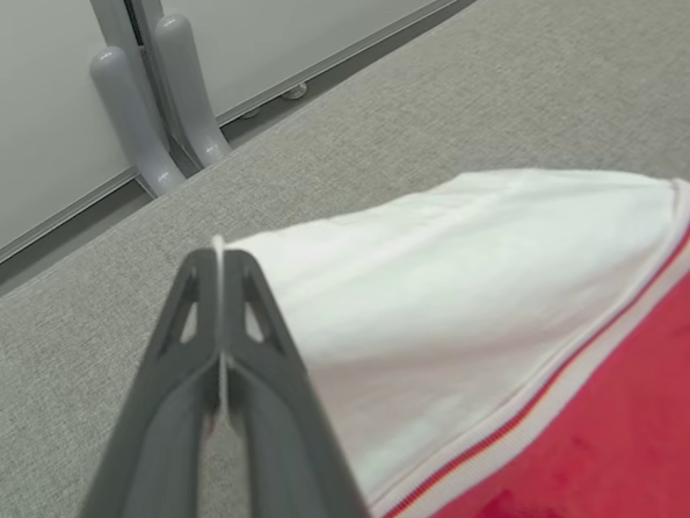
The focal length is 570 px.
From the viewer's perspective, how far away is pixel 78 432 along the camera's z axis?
210 millimetres

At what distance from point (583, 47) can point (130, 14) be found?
15.37 inches

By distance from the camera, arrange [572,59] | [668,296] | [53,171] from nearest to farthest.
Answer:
[668,296] → [572,59] → [53,171]

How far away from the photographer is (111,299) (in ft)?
0.81

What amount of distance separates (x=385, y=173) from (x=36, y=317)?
175 mm

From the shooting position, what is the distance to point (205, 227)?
0.867 feet

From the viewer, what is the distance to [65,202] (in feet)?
1.93

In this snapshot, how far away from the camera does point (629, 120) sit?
0.942ft

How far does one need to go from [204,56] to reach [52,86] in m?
0.17

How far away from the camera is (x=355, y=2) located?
68.9 cm

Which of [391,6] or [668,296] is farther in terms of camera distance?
[391,6]

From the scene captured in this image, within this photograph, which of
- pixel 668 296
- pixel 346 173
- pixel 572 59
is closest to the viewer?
pixel 668 296

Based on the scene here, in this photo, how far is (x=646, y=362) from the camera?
22.0 cm

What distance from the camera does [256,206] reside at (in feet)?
0.89

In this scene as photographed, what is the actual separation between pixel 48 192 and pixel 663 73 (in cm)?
53.4

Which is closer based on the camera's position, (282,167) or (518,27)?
(282,167)

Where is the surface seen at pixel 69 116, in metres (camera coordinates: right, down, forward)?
(-0.270, -0.140, 0.517)

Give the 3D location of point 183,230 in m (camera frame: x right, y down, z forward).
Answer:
(-0.077, -0.014, 0.265)

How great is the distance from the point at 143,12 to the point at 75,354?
0.39 metres

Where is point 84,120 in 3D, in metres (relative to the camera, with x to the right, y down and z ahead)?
(-0.261, -0.140, 0.533)

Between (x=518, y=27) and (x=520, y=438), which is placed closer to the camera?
(x=520, y=438)

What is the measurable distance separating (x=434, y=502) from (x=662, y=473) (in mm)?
75

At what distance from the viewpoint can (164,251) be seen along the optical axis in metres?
0.26
